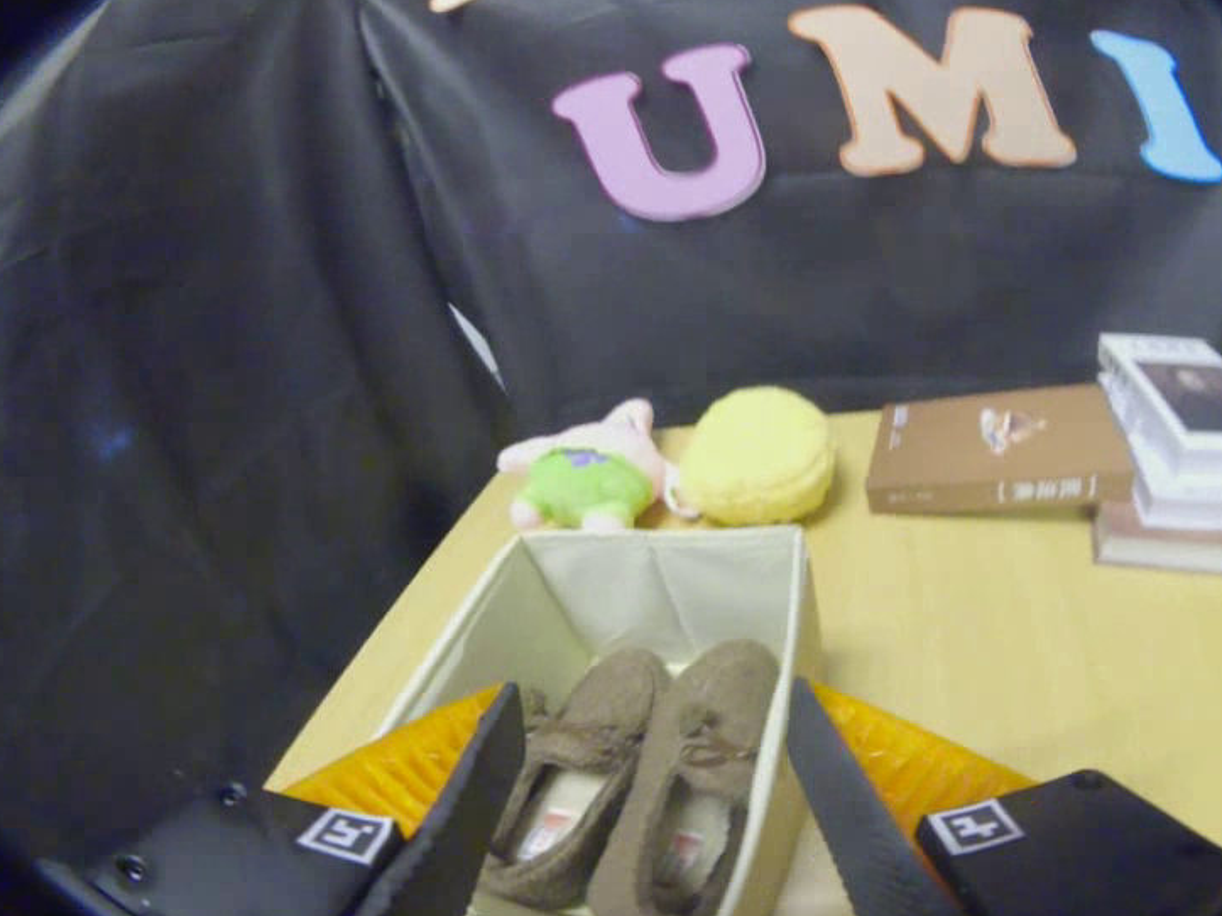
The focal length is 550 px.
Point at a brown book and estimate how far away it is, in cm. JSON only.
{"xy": [1009, 452], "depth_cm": 48.1}
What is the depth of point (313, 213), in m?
0.596
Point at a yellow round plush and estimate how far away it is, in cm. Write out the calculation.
Position in the image: (754, 465)
Edges: (681, 456), (834, 456)
Apparent size = 834 - 681 = 153 px
Real size: about 15.5 cm
Depth = focal length * real size / apparent size = 550 * 15.5 / 153 = 55.7 cm
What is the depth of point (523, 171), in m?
0.761
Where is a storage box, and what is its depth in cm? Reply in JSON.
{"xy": [580, 592], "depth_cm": 40.7}
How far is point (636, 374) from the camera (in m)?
0.972
